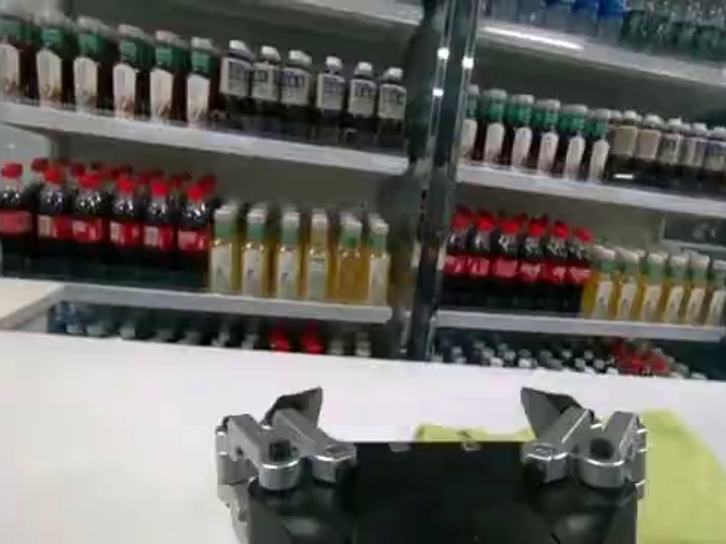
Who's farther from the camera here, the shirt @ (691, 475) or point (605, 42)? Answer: point (605, 42)
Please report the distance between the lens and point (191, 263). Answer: ~114.7 cm
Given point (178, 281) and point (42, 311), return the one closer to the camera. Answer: point (42, 311)
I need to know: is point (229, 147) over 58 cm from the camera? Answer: yes
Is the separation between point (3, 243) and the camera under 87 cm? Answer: no
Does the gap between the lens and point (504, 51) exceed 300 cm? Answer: no
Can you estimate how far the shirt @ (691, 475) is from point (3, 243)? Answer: ~127.9 cm
